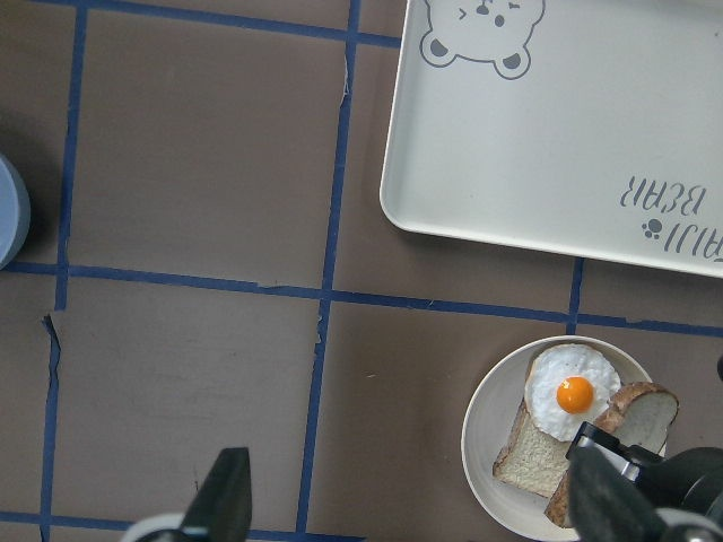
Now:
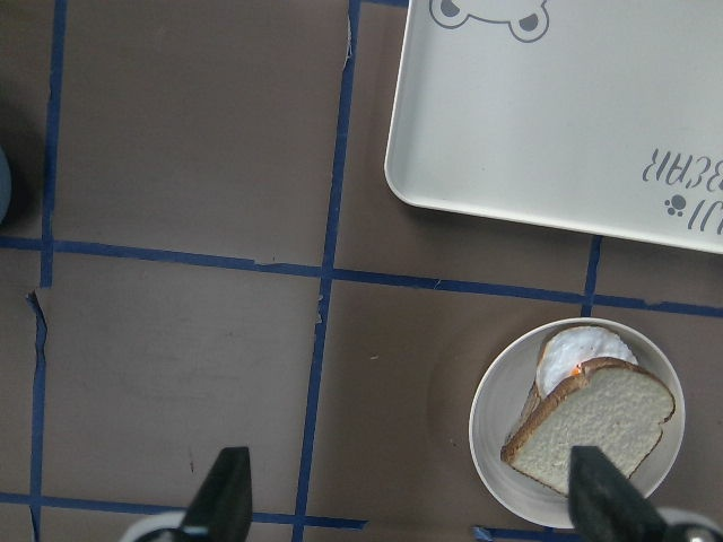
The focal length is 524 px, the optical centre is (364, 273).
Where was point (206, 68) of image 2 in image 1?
[213, 105]
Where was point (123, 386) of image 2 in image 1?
[131, 405]
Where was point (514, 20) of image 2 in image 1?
[498, 60]
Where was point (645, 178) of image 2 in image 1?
[623, 204]
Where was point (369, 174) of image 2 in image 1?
[366, 202]
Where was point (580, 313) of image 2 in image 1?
[564, 331]
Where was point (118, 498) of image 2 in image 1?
[124, 514]
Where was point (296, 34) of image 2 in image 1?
[297, 74]
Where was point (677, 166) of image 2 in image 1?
[652, 192]
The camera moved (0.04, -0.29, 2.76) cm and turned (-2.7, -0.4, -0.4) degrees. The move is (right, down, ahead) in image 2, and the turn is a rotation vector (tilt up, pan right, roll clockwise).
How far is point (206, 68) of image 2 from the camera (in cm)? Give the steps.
Same point in image 1: (213, 105)
Lens distortion: small
Without the rotation = (213, 105) rotated by (2.7, 0.4, 0.4) degrees = (216, 77)
Parallax in x = 216 − 206 = 10 px
Pixels from centre = 216 − 364 = -148 px
Depth = (focal length × move right − pixels from centre × move ahead) / parallax = (524 × 0.04 − (-148) × 2.76) / 10 = (20.96 − (-408.48)) / 10 = 429.44 / 10 = 42.9 cm
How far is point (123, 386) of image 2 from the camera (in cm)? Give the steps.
Same point in image 1: (131, 405)
Lens distortion: small
Without the rotation = (131, 405) rotated by (2.7, 0.4, 0.4) degrees = (137, 377)
Parallax in x = 137 − 123 = 14 px
Pixels from centre = 137 − 364 = -227 px
Depth = (focal length × move right − pixels from centre × move ahead) / parallax = (524 × 0.04 − (-227) × 2.76) / 14 = (20.96 − (-626.52)) / 14 = 647.48 / 14 = 46.2 cm
